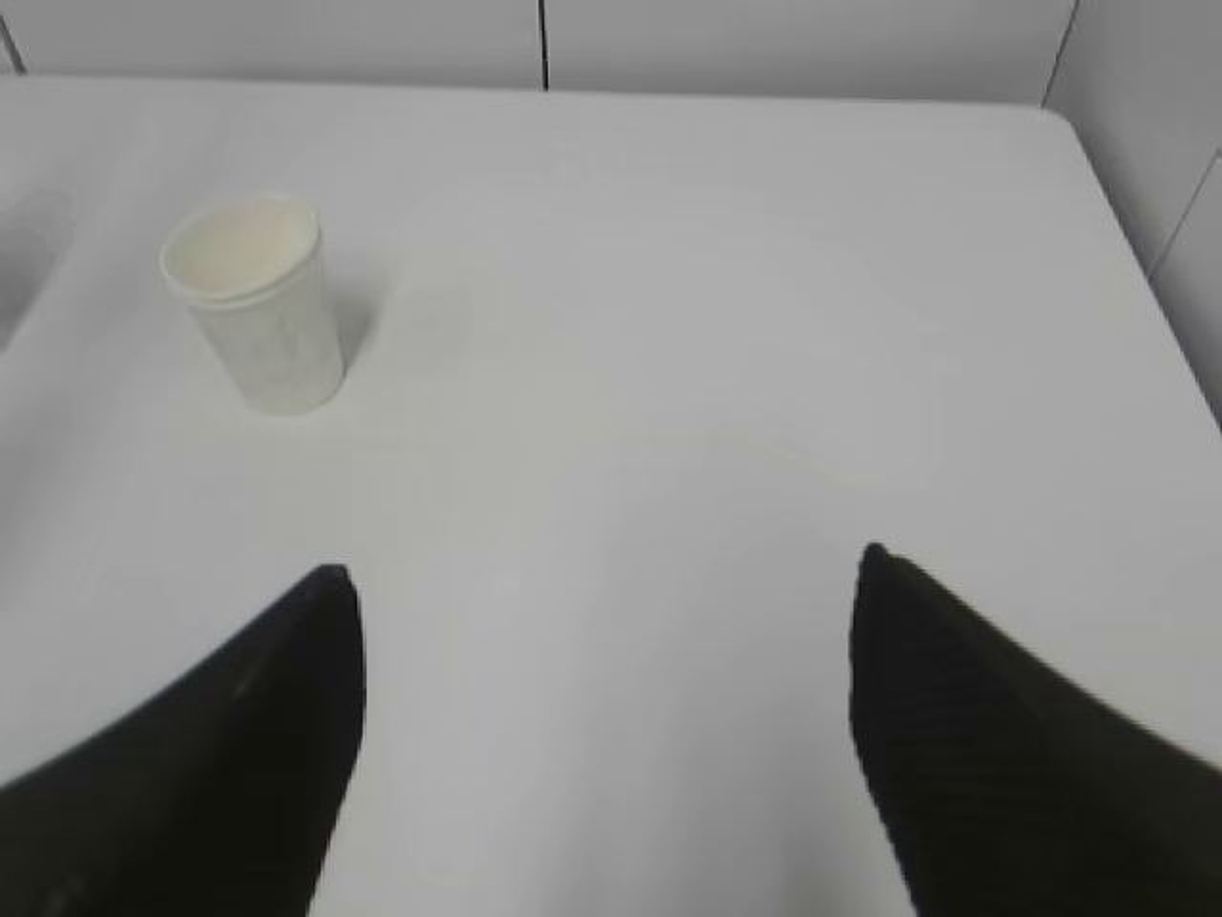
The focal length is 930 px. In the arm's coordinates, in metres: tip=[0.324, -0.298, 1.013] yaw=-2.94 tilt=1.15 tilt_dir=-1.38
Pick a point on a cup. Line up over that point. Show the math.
Cup: pixel (256, 300)
Going straight down, the gripper lands: below the picture
Gap right in the picture ≈ -0.149 m
Gap up in the picture ≈ 0.265 m
Picture right, in the arm's axes = (cos(yaw), sin(yaw)) = (cos(-2.94), sin(-2.94)) = (-0.980, -0.200)
Picture up, in the arm's axes = (-sin(yaw), cos(yaw)) = (0.200, -0.980)
Move = gap right × picture right + gap up × picture up = -0.149 × (-0.980, -0.200) + 0.265 × (0.200, -0.980) = (0.199, -0.230) m
New position = tip + move = (0.324, -0.298) + (0.199, -0.230) = (0.523, -0.528) m
Distance to move = √(0.199² + (-0.230)²) = 0.304 m
Lined up already (within 0.02 m)? 0.304 ≥ 0.02, so no
